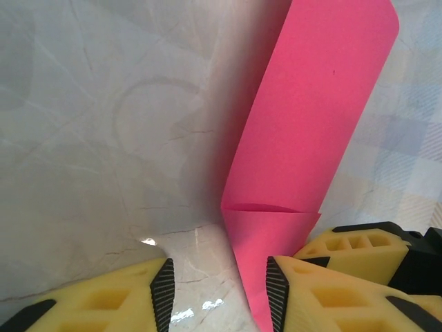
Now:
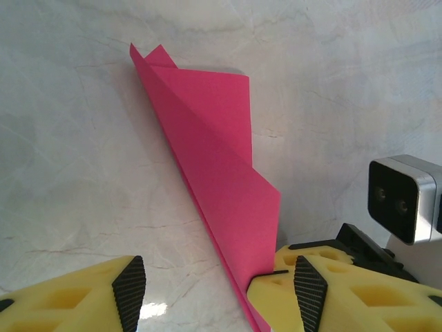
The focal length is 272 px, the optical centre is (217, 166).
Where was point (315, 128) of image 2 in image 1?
[380, 81]
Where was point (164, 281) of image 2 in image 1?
[194, 296]
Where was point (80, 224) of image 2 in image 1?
[72, 245]
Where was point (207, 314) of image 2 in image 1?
[238, 318]
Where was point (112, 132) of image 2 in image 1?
[125, 79]
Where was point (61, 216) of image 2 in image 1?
[36, 238]
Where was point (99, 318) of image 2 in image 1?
on the gripper
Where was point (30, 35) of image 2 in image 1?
out of view
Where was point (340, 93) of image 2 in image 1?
[413, 31]
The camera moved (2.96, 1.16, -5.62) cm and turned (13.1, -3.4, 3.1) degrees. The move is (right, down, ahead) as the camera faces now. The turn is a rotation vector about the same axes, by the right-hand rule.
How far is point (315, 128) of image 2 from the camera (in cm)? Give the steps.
Match in image 1: (380, 81)
Lens distortion: small
With the camera's turn undone = (380, 81) rotated by (-13.1, 3.4, -3.1) degrees = (391, 135)
Disparity in x = 391 - 315 = 76 px
Pixels from centre = 391 - 217 = 174 px
Depth = (focal length × move right - pixels from centre × move ahead) / disparity = (272 × 2.96 - 174 × (-5.62)) / 76 = (805.12 - (-977.88)) / 76 = 1783 / 76 = 23.5 cm
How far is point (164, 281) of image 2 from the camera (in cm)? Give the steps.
Match in image 1: (194, 296)
Lens distortion: small
With the camera's turn undone = (194, 296) rotated by (-13.1, 3.4, -3.1) degrees = (218, 384)
Disparity in y = 384 - 281 = 103 px
Pixels from centre = 384 - 166 = 218 px
Depth = (focal length × move down - pixels from centre × move ahead) / disparity = (272 × 1.16 - 218 × (-5.62)) / 103 = (315.52 - (-1225.16)) / 103 = 1540.68 / 103 = 15.0 cm
